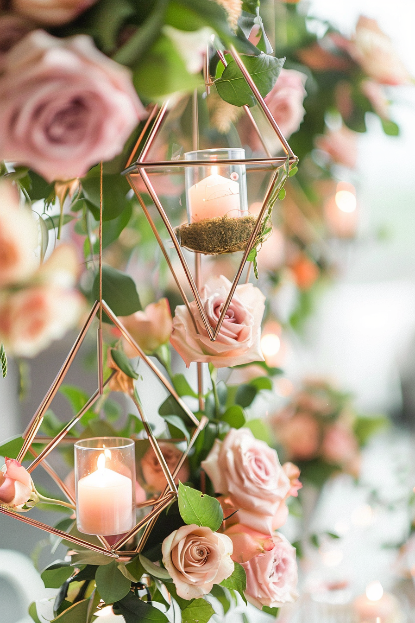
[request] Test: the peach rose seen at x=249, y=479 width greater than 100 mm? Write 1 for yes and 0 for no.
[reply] 0
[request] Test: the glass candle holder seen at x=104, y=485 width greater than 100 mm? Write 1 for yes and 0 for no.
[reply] 0
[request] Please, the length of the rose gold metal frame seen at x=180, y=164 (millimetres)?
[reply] 253 mm, roughly.
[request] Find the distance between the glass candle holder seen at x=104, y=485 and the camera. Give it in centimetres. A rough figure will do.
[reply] Roughly 57 cm from the viewpoint.
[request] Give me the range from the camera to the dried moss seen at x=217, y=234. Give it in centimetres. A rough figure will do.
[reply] Somewhere near 54 cm.
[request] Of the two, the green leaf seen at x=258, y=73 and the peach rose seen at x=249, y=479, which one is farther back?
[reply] That's the peach rose.
